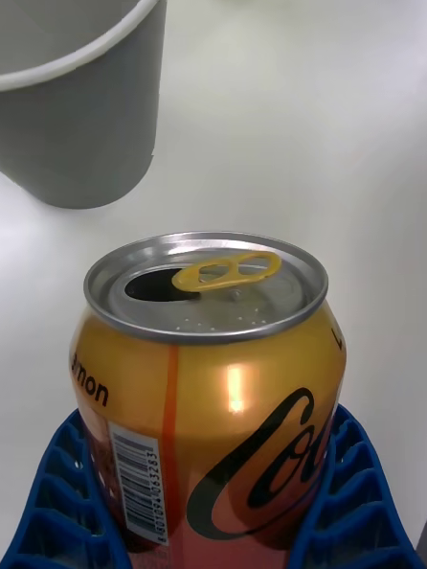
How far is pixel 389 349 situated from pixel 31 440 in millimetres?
363

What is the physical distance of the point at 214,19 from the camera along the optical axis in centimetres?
44.7

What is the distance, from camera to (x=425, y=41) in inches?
18.51

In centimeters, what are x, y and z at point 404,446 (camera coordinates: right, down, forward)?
(19.0, 16.2, 37.4)

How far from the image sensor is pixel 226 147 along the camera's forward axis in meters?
0.418

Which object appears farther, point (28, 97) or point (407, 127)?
point (407, 127)

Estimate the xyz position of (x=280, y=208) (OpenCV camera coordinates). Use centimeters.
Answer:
(7.4, -8.3, 41.0)

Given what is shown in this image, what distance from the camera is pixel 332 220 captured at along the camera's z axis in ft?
1.354

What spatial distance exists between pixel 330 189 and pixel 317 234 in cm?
5.7

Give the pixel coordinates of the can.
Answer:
[214,355]

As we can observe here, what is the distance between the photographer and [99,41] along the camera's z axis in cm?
17.8

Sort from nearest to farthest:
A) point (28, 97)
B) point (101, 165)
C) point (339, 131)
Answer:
point (28, 97)
point (101, 165)
point (339, 131)

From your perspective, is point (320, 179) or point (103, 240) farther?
point (320, 179)

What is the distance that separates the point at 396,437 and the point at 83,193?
38.5 centimetres

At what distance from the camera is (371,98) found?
17.61 inches

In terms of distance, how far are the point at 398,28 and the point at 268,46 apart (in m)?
0.174

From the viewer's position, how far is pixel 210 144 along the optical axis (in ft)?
1.370

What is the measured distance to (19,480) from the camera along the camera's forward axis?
1.118 feet
